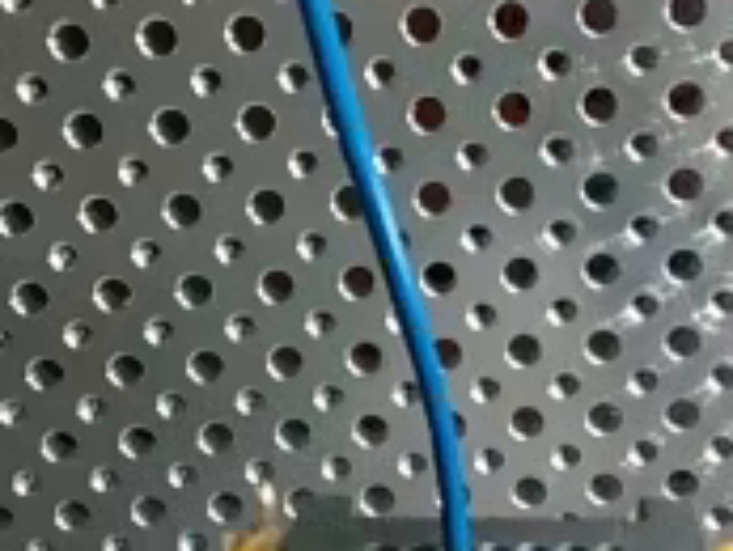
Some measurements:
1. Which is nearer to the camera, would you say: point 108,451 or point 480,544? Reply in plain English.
It looks like point 480,544 is nearer.
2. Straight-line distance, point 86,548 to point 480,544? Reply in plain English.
I'd say 24.6 cm.
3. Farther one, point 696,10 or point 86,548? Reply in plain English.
Point 86,548 is deeper.
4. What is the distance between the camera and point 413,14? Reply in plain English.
Looks like 30.1 cm.
